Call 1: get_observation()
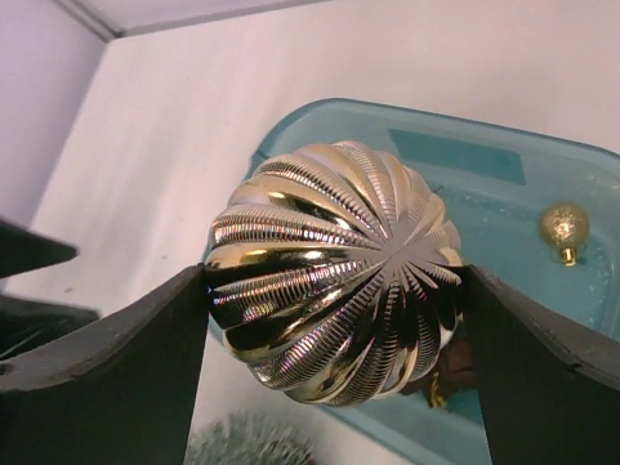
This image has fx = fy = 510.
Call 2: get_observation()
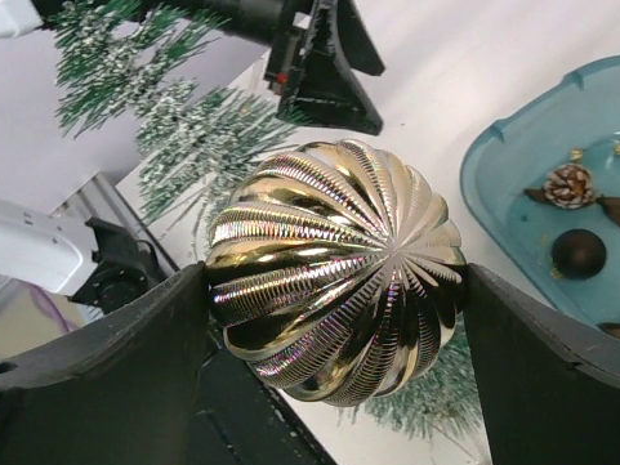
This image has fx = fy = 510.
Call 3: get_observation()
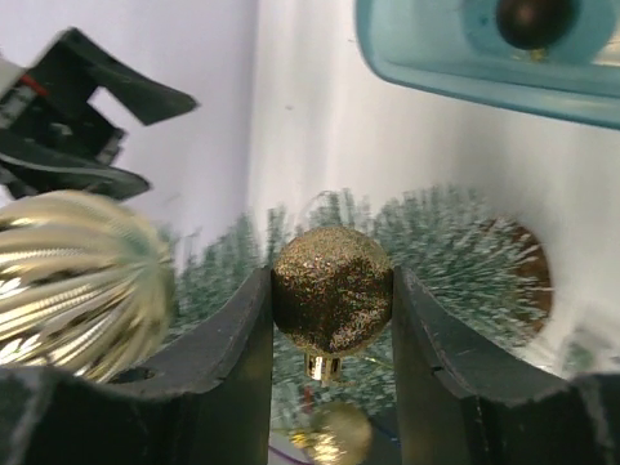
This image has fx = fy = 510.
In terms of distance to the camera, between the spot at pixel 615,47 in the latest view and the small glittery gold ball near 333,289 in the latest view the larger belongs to the spot at pixel 615,47 in the latest view.
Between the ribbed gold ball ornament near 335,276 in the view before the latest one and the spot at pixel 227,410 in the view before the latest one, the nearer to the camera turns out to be the ribbed gold ball ornament near 335,276 in the view before the latest one.
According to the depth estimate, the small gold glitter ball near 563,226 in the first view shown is thirty-eight centimetres from the camera.
